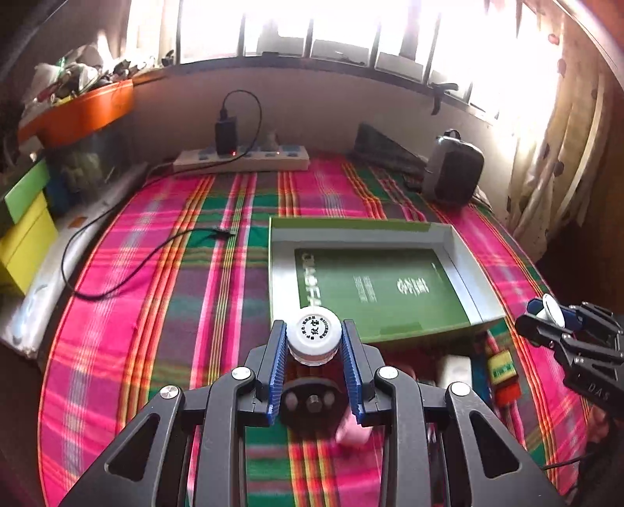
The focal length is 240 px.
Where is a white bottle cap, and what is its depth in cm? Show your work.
Location: (315, 330)
Edges: (313, 306), (313, 365)
Size in the image = 365 - 306 = 59 px
Physical size: about 2.9 cm
Distance from the camera = focal length * physical size / size in the image = 240 * 2.9 / 59 = 11.8 cm
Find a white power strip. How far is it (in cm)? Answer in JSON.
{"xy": [291, 157], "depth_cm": 40.2}
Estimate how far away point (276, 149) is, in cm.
41.8
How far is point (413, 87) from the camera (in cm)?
39.6
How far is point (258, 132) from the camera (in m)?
0.445
